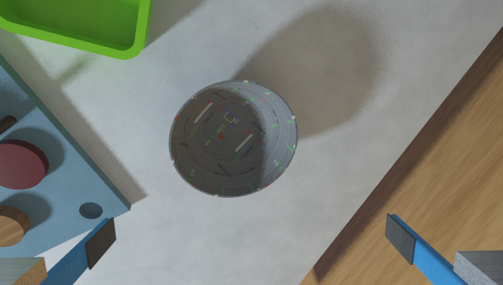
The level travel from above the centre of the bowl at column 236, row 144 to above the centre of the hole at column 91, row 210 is 16.4 cm.
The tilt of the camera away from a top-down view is 29°.
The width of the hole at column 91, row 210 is 2.2 cm.
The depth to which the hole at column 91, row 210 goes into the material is 0.8 cm.
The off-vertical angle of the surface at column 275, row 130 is 42°.
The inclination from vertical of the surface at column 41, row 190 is 90°.
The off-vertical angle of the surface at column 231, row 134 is 90°.
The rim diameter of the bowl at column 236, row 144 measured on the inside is 11.2 cm.
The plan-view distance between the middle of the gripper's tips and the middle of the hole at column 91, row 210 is 16.9 cm.
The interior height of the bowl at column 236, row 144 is 3.8 cm.
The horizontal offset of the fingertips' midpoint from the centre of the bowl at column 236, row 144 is 3.6 cm.
